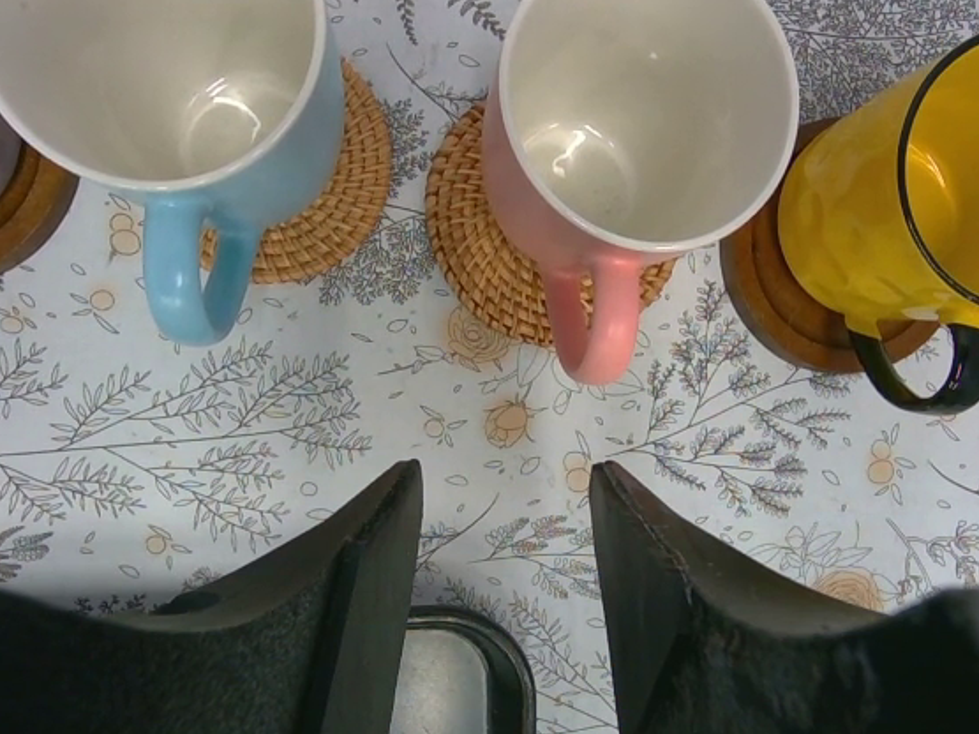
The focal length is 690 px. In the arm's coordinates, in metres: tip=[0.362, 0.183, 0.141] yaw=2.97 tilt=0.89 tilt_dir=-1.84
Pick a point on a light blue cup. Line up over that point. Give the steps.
Light blue cup: at (150, 67)
Spot straight below the gripper: (469, 441)
Gap right in the picture ≈ -0.107 m
Gap up in the picture ≈ 0.127 m
Picture right, in the arm's axes = (cos(yaw), sin(yaw)) = (cos(2.97), sin(2.97)) = (-0.985, 0.171)
Picture up, in the arm's axes = (-sin(yaw), cos(yaw)) = (-0.171, -0.985)
Move = gap right × picture right + gap up × picture up = -0.107 × (-0.985, 0.171) + 0.127 × (-0.171, -0.985) = (0.084, -0.143) m
Goal = tip + move = (0.362, 0.183) + (0.084, -0.143) = (0.446, 0.040) m
Distance to move = √(0.084² + (-0.143)²) = 0.166 m
Lined up already (within 0.02 m)? 0.166 ≥ 0.02, so no
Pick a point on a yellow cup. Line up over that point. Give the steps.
Yellow cup: at (944, 173)
Spot straight below the gripper: (469, 441)
Gap right in the picture ≈ 0.195 m
Gap up in the picture ≈ 0.110 m
Picture right, in the arm's axes = (cos(yaw), sin(yaw)) = (cos(2.97), sin(2.97)) = (-0.985, 0.171)
Picture up, in the arm's axes = (-sin(yaw), cos(yaw)) = (-0.171, -0.985)
Move = gap right × picture right + gap up × picture up = 0.195 × (-0.985, 0.171) + 0.110 × (-0.171, -0.985) = (-0.211, -0.075) m
Goal = tip + move = (0.362, 0.183) + (-0.211, -0.075) = (0.151, 0.108) m
Distance to move = √((-0.211)² + (-0.075)²) = 0.224 m
Lined up already (within 0.02 m)? 0.224 ≥ 0.02, so no
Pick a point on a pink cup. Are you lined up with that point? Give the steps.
Pink cup: at (644, 103)
Spot straight below the gripper: (469, 441)
Gap right in the picture ≈ 0.057 m
Gap up in the picture ≈ 0.120 m
Picture right, in the arm's axes = (cos(yaw), sin(yaw)) = (cos(2.97), sin(2.97)) = (-0.985, 0.171)
Picture up, in the arm's axes = (-sin(yaw), cos(yaw)) = (-0.171, -0.985)
Move = gap right × picture right + gap up × picture up = 0.057 × (-0.985, 0.171) + 0.120 × (-0.171, -0.985) = (-0.077, -0.108) m
Goal = tip + move = (0.362, 0.183) + (-0.077, -0.108) = (0.285, 0.075) m
Distance to move = √((-0.077)² + (-0.108)²) = 0.133 m
Lined up (within 0.02 m)? 0.133 ≥ 0.02, so no
